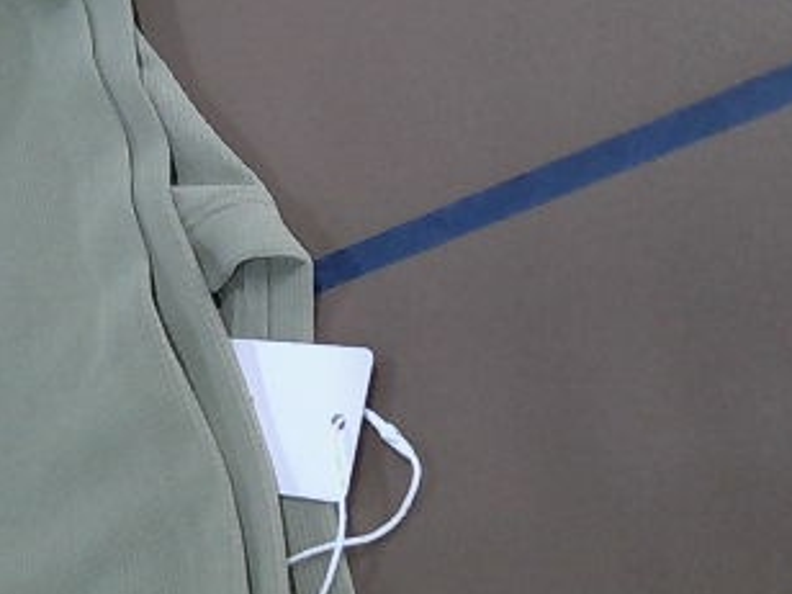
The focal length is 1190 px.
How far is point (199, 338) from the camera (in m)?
0.322
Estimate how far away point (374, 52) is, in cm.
33.2
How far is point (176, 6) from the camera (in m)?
0.372
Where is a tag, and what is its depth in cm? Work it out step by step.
Pixel: (304, 381)
Edge pixels: (291, 494), (303, 343)
Apparent size = sqrt((303 - 291)^2 + (494 - 343)^2) = 151 px
Physical size ≈ 4.0 cm
Depth = focal length * physical size / apparent size = 1190 * 4.0 / 151 = 31.5 cm
